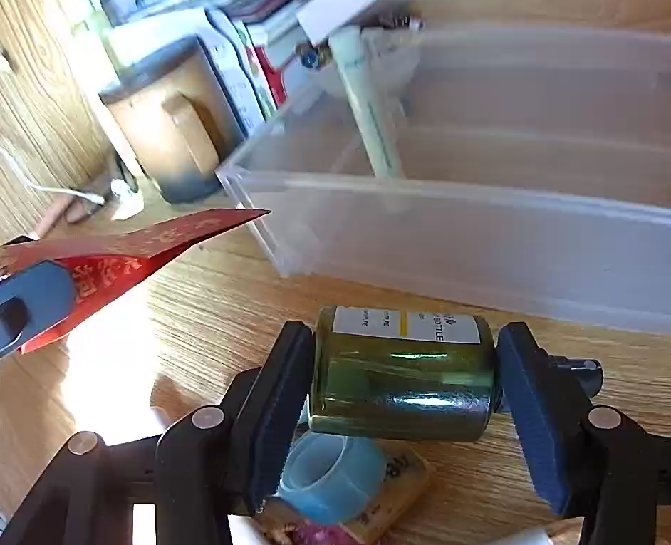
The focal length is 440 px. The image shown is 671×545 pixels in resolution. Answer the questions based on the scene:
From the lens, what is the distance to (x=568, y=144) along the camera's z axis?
246 mm

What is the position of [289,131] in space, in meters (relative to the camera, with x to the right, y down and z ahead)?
(-0.026, -0.076, 0.230)

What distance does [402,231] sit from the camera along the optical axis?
17.8 centimetres

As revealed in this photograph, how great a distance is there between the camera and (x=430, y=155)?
0.927ft

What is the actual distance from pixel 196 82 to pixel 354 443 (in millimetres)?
266

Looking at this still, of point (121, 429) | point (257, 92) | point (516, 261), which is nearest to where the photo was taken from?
point (516, 261)

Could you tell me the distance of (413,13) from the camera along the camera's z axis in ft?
1.099

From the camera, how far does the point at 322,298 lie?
0.237 meters

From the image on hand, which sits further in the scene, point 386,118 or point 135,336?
point 386,118

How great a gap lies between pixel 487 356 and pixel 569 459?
1.93 inches

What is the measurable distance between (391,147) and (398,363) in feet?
0.712

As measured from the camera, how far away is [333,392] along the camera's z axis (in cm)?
11.5

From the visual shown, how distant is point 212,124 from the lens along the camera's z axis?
1.023ft

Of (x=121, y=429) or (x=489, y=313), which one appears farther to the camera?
(x=121, y=429)

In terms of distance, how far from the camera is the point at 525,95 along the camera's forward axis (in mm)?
253

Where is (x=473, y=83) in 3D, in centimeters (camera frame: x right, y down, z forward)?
(9.1, -12.7, 26.7)

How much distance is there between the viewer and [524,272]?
0.163 m

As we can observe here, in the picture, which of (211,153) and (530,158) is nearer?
(530,158)

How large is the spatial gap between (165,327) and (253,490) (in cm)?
21.5

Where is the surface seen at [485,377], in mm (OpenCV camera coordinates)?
(38, 28, 109)

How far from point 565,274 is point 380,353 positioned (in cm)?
8.6

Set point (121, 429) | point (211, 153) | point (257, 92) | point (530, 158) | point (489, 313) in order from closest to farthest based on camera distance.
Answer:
point (489, 313) → point (121, 429) → point (530, 158) → point (211, 153) → point (257, 92)

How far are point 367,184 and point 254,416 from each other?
105mm
